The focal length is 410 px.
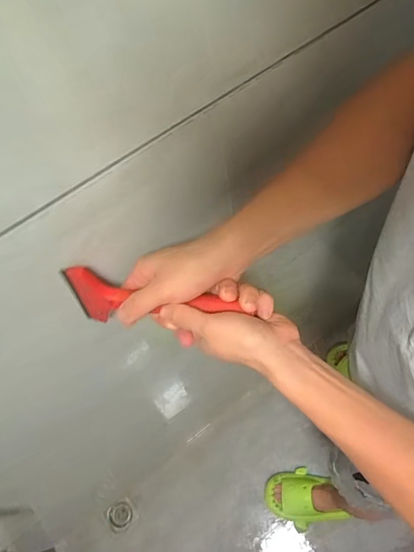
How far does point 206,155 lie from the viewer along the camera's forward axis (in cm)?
41.1

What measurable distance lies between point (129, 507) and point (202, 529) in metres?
0.249

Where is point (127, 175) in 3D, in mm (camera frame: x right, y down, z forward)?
(-65, -82, 368)

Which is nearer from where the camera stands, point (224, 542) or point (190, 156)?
point (190, 156)

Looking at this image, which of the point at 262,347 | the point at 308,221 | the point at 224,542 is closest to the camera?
the point at 262,347

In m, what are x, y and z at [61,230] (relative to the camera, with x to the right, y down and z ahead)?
(-0.120, -0.036, 0.369)

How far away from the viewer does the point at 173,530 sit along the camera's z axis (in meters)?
1.235

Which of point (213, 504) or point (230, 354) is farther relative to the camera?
point (213, 504)

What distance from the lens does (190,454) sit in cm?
131.6

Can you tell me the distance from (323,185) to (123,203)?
7.15 inches

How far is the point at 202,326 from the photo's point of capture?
364 mm

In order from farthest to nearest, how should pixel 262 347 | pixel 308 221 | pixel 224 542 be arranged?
pixel 224 542 → pixel 308 221 → pixel 262 347

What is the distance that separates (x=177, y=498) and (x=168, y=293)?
45.15 inches

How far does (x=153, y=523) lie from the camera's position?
124.6 centimetres

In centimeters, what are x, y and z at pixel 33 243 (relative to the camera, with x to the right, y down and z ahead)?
(-14.1, -2.4, 36.2)

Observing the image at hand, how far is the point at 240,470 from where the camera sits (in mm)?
1292

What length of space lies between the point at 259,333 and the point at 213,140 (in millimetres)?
185

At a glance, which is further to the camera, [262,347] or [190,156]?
[190,156]

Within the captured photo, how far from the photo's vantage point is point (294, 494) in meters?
1.151

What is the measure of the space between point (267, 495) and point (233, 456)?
17.3 cm

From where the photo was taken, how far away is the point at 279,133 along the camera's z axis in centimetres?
45.0

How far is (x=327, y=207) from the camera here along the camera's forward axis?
14.98 inches

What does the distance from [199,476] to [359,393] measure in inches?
44.60
